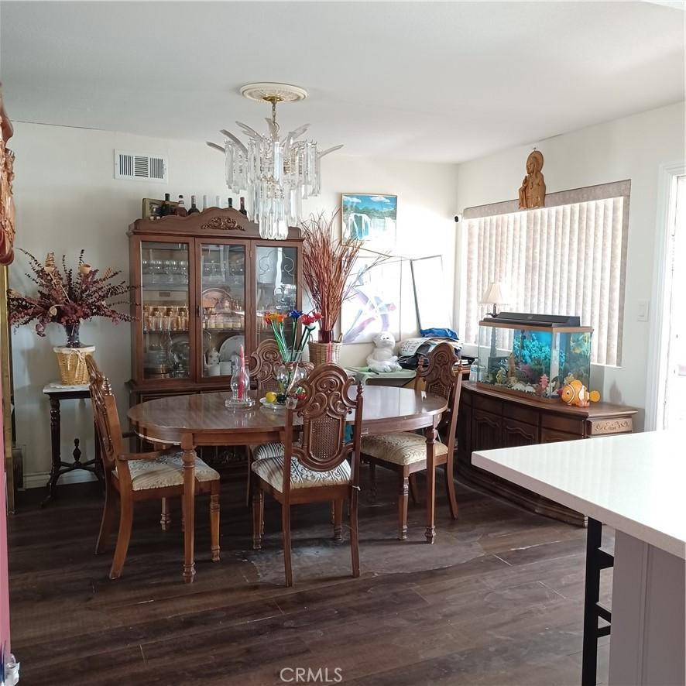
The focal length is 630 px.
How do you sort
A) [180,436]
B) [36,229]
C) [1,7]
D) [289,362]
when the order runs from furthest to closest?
[36,229] > [289,362] > [180,436] > [1,7]

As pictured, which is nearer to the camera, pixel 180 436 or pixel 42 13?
pixel 42 13

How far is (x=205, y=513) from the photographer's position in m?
3.85

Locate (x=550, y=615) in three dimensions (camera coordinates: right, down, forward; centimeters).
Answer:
(88, 116, 269)

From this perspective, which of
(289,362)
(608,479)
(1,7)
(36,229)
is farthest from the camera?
(36,229)

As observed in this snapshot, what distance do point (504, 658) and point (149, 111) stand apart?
3.49 meters

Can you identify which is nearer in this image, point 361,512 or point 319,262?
point 361,512

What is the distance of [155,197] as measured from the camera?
15.0 ft

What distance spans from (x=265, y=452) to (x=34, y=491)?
1.74m

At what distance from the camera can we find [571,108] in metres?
3.78

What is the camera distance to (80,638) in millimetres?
2486

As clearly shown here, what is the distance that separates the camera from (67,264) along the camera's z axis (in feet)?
14.3

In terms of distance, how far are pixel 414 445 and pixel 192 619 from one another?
1.54m

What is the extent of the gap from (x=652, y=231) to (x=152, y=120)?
10.4 feet

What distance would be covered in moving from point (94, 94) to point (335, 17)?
1.73m

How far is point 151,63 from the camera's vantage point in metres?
3.01

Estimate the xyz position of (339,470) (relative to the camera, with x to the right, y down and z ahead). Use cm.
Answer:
(-2, 63, 312)

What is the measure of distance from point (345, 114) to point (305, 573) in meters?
2.67

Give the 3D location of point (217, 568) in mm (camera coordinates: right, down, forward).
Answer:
(-618, 1108, 3107)

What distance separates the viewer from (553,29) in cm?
260

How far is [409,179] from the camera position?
5445 millimetres

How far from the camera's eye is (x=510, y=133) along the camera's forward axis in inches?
174
